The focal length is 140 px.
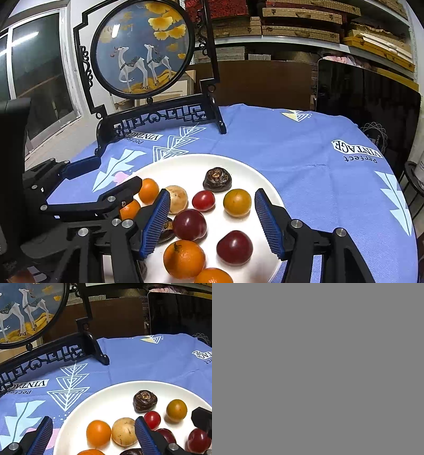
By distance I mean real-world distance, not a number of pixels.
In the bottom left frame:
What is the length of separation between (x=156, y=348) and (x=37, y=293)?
40.6cm

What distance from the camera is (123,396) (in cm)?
25.3

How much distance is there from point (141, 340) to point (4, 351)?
1.145m

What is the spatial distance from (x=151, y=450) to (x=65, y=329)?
1.113 meters

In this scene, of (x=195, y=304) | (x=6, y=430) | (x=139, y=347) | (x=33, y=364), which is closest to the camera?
(x=6, y=430)

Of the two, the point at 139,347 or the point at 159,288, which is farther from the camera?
the point at 159,288

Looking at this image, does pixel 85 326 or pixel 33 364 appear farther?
pixel 85 326

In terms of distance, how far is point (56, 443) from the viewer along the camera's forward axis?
0.160 m

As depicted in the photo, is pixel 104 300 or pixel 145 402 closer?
pixel 145 402

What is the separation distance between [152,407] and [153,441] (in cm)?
15.8

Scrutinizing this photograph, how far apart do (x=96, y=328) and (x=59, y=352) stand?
0.733 m

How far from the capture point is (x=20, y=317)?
29.1cm

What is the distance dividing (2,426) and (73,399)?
0.592 ft

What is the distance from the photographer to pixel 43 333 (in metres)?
0.339

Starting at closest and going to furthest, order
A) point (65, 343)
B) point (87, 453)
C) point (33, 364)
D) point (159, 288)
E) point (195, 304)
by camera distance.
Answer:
point (87, 453)
point (33, 364)
point (65, 343)
point (195, 304)
point (159, 288)

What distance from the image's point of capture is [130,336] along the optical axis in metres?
1.114

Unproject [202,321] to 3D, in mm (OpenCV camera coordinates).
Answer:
(836, -431, 947)

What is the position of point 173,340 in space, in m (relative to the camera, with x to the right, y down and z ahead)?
(0.278, -0.123, 0.519)

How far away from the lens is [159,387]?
25.1 centimetres

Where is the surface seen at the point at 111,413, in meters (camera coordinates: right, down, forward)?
(0.010, 0.076, 0.233)

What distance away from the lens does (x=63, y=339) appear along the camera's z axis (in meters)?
0.385

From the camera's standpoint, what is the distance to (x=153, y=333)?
104.4 cm

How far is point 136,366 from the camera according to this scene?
38.1 cm
